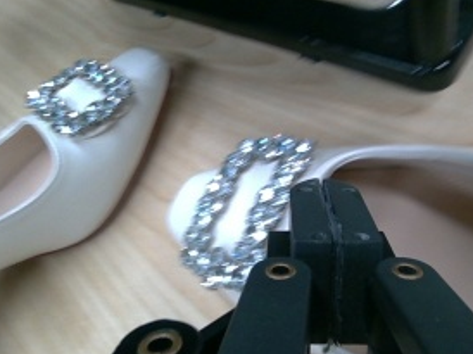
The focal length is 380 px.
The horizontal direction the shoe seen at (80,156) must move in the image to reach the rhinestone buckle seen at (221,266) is right.
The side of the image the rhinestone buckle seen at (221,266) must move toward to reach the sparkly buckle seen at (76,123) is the left.
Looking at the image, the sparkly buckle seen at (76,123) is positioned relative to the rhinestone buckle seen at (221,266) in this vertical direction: up.
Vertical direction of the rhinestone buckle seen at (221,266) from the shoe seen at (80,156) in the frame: down
